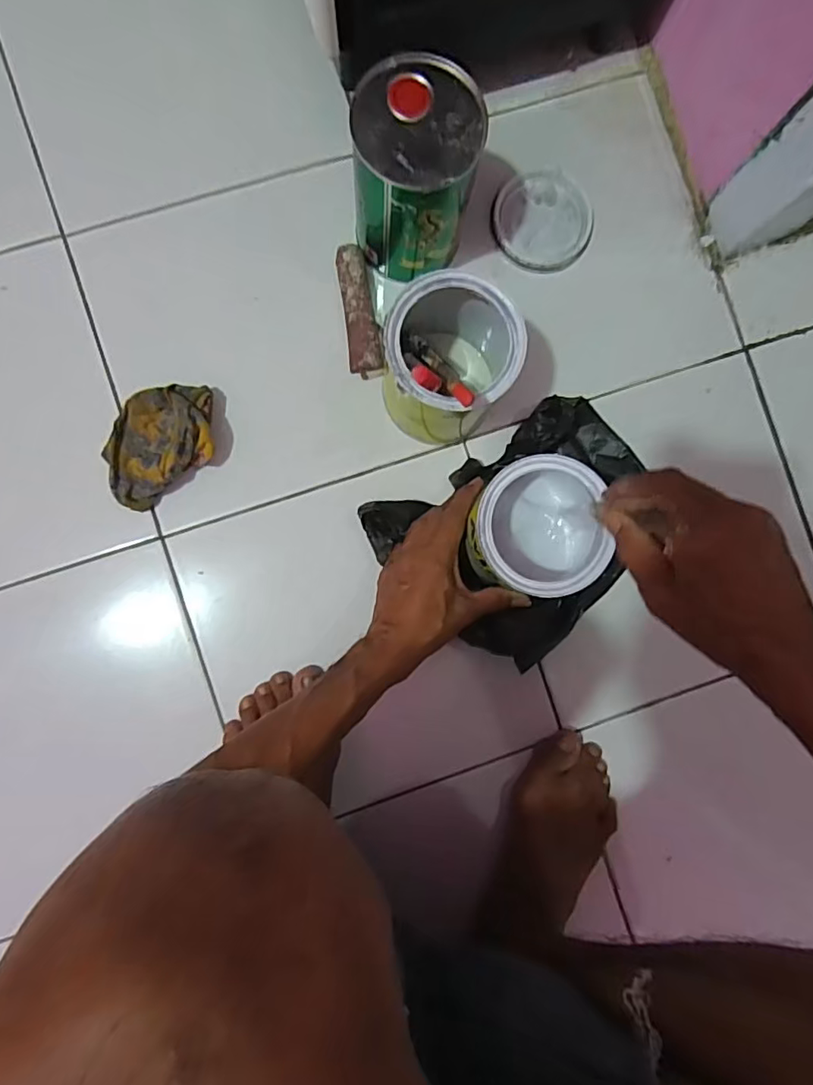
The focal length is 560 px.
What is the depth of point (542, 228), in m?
0.534
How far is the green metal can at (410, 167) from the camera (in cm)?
46.4
